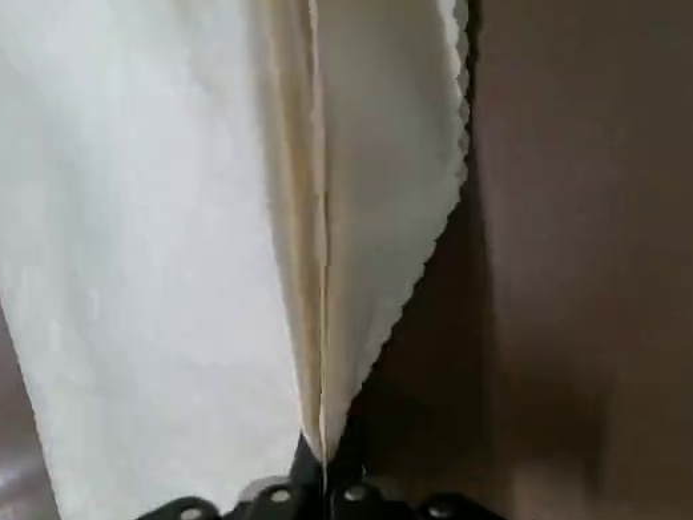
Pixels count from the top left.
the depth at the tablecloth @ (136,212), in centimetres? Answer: Approximately 21.2 centimetres.
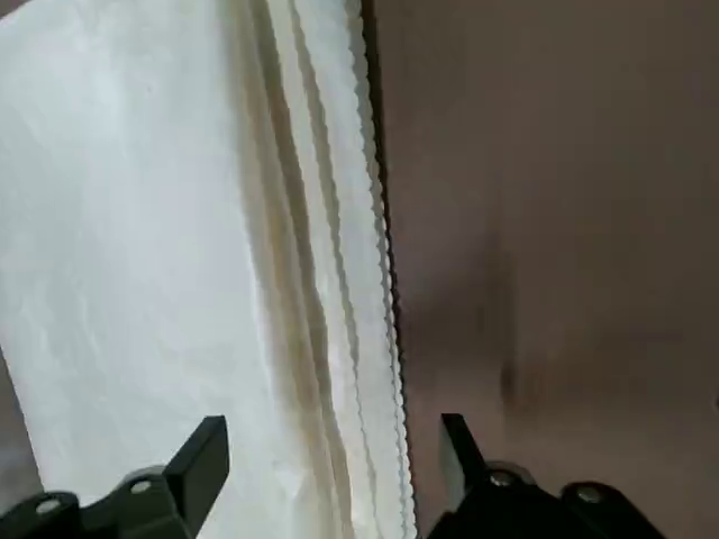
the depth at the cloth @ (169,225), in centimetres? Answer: Approximately 21.6 centimetres.
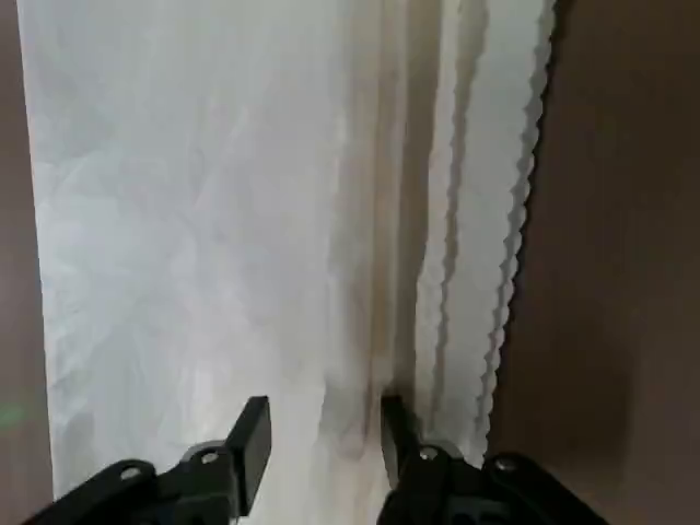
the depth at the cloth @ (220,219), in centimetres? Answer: Approximately 20.3 centimetres.
